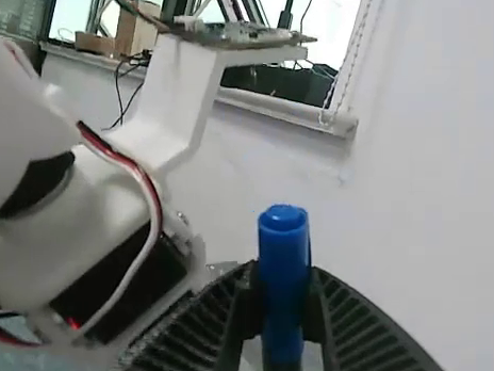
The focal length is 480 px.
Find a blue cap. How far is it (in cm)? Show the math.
Pixel: (282, 223)
Endpoints: (283, 205), (283, 361)
Apparent size = 361 - 205 = 156 px
Real size ≈ 4.2 cm
Depth = focal length · real size / apparent size = 480 · 4.2 / 156 = 12.9 cm
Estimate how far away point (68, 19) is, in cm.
223.3
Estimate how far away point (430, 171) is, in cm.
56.5
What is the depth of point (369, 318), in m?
0.105
